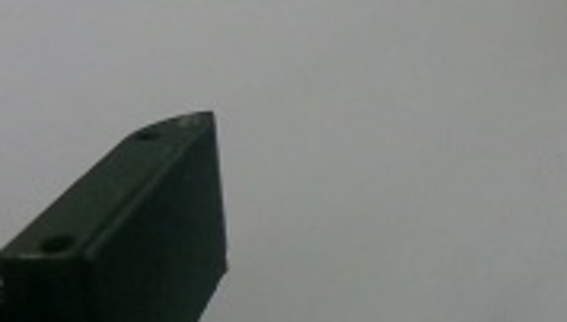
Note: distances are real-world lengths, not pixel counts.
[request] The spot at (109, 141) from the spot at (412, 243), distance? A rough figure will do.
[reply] 5 inches
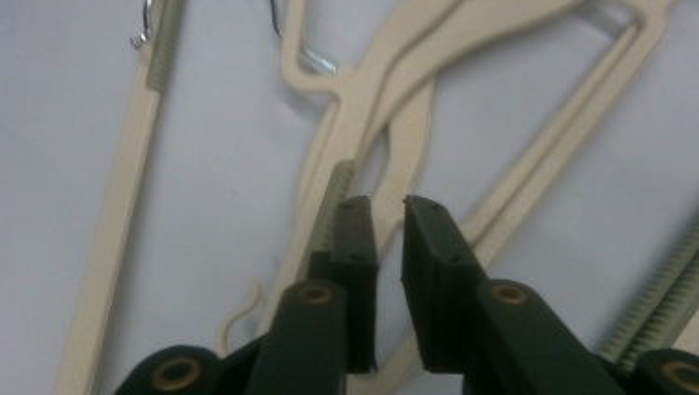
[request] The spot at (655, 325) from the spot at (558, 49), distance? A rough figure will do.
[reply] 4 inches
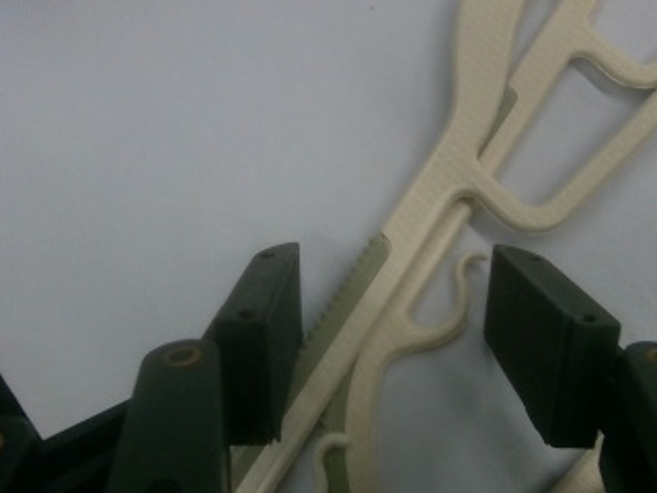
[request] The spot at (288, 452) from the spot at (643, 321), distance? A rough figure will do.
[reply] 4 inches
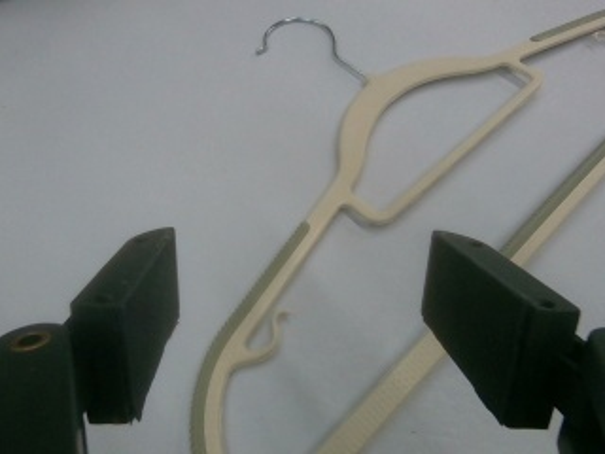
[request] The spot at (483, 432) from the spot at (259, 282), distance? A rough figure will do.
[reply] 4 inches
